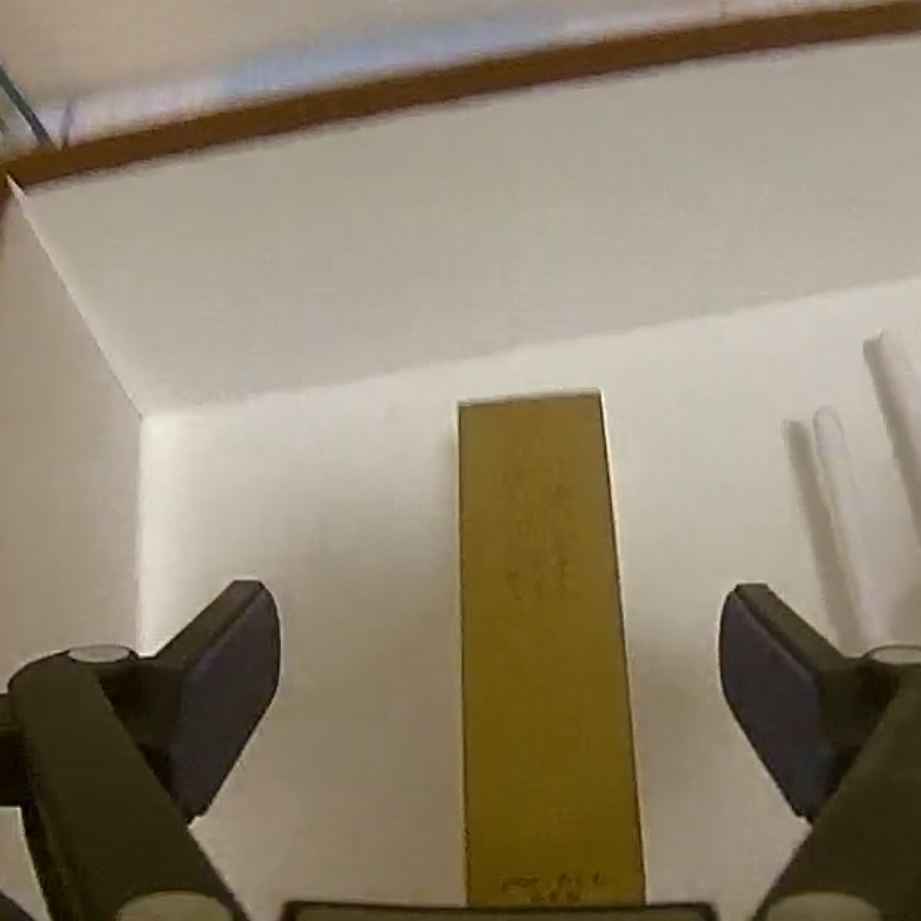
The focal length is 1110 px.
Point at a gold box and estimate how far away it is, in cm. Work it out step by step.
Location: (550, 626)
Edges: (461, 654), (626, 647)
Apparent size = √((626 - 461)² + (654 - 647)²) = 165 px
True size ≈ 3.5 cm
Depth = focal length × true size / apparent size = 1110 × 3.5 / 165 = 23.5 cm
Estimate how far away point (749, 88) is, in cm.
27.7
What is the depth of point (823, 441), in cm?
31.7
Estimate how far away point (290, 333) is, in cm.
32.4
